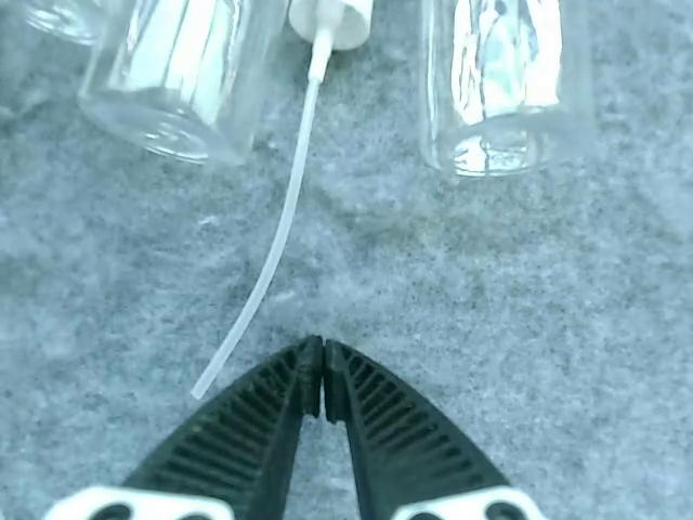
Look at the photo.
Of the white dip tube at pixel (270, 261) and the spot at pixel (233, 392), which sits deeper in the scene? Tell me briefly.
The white dip tube at pixel (270, 261), it's more distant.

Of the spot at pixel (348, 424) and the spot at pixel (504, 400), which sits deeper in the scene? Tell me briefly.
The spot at pixel (504, 400), it's more distant.

Of the spot at pixel (393, 434) and the spot at pixel (618, 31), which sits deeper in the scene? Tell me briefly.
The spot at pixel (618, 31), it's more distant.

How far is the spot at pixel (658, 74) from me, looking through this camera? Tell me briefly.
About 14.4 cm.

From the viewpoint of this shot, is the spot at pixel (521, 364) under 20 cm away?
yep

distance from the white dip tube at pixel (270, 261) to the spot at pixel (658, 74)? Tell me briefly.
Straight line: 12.6 cm.

